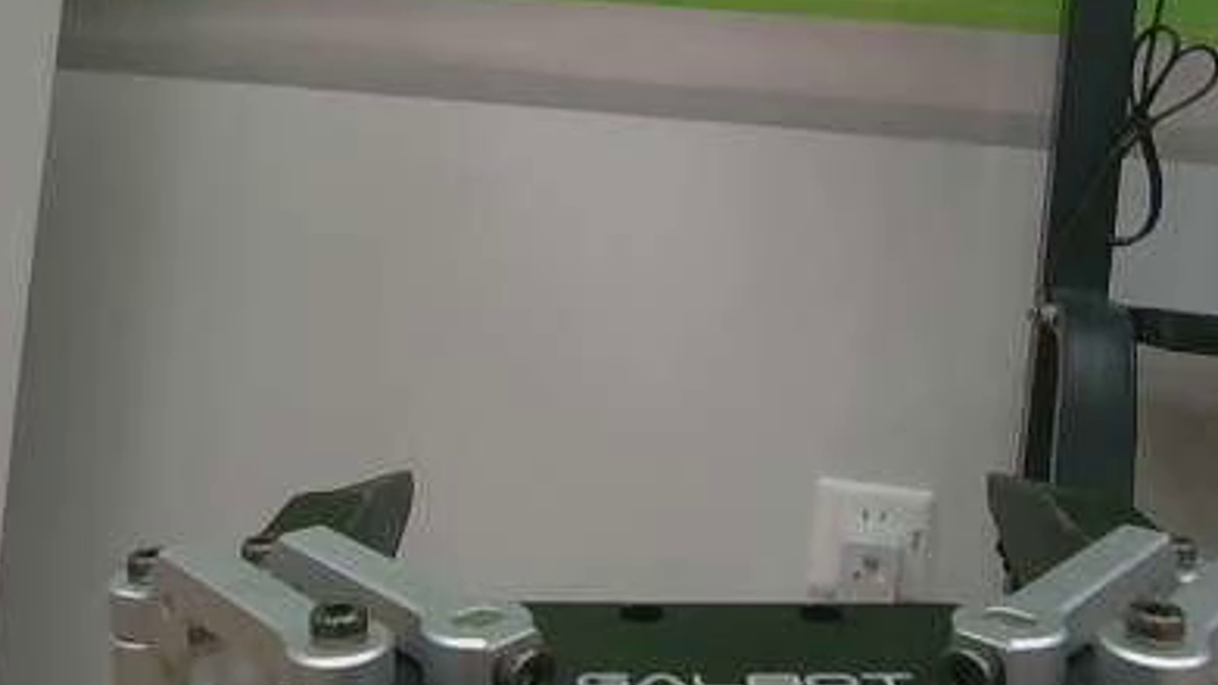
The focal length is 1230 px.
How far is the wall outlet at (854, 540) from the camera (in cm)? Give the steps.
Real size: about 8.2 cm
Edges: (814, 537), (929, 546)
Apparent size = sqrt((929 - 814)^2 + (546 - 537)^2) = 115 px
Distance from the camera = focal length * real size / apparent size = 1230 * 8.2 / 115 = 87.7 cm
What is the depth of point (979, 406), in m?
0.885
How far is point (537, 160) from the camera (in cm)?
93.9
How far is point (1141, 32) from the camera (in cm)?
86.0
